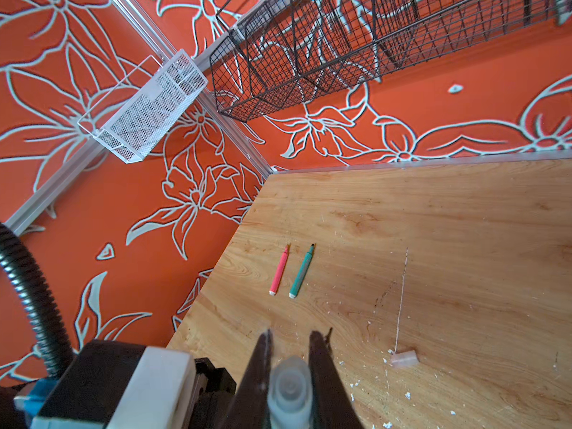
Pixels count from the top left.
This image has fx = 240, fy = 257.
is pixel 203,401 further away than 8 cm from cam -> yes
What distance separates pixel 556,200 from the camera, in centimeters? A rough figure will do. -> Approximately 35 cm.
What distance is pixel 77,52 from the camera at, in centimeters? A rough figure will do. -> The depth is 55 cm.
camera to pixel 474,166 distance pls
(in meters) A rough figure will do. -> Roughly 0.45 m from the viewpoint.
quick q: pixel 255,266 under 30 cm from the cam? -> no
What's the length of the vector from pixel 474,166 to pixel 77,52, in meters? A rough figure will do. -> I get 0.88 m.
